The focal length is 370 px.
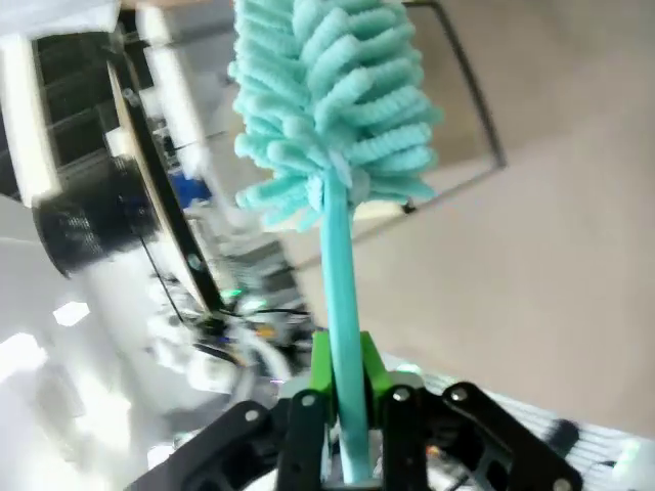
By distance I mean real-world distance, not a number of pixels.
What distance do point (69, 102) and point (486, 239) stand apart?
637.7 cm

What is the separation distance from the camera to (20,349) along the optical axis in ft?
6.867

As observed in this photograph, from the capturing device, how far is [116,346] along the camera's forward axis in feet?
16.428

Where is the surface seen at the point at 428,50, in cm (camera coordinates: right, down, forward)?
(12.0, -24.3, 38.7)

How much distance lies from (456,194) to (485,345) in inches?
9.59

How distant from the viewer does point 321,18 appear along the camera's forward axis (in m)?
0.130

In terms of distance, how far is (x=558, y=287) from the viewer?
0.377 meters

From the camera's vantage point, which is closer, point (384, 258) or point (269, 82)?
point (269, 82)

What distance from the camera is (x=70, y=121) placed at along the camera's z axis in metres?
4.549

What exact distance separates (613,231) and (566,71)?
0.533 feet

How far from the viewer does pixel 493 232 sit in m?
0.433

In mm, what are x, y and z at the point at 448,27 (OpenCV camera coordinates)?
(135, -252, 344)

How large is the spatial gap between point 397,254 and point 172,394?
634.8 centimetres

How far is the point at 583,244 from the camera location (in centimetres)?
32.6

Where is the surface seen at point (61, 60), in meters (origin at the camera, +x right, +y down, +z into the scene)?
(-4.328, -3.114, 4.268)

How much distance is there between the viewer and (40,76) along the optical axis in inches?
161.45

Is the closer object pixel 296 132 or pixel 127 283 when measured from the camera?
pixel 296 132

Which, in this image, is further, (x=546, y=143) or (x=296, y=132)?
(x=546, y=143)

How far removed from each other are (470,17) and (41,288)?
420.0cm

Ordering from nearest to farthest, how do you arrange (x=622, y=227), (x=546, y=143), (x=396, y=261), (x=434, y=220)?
(x=622, y=227) < (x=546, y=143) < (x=434, y=220) < (x=396, y=261)

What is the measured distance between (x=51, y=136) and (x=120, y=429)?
441.1cm

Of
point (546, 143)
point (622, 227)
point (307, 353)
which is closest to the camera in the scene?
point (622, 227)

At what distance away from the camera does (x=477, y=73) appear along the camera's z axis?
347 mm
